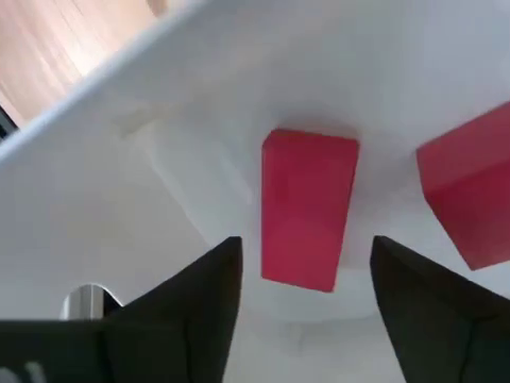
One person says the red bar at (x=308, y=209) is left of the red chunk at (x=507, y=199) in the camera view; another says right. Which word did the mistaken person use: left or right?
=> Right
Horizontally in the camera view, the space between the red chunk at (x=507, y=199) and the red bar at (x=308, y=209) lies on which side of the red bar at (x=308, y=209), left or right?
=> Right
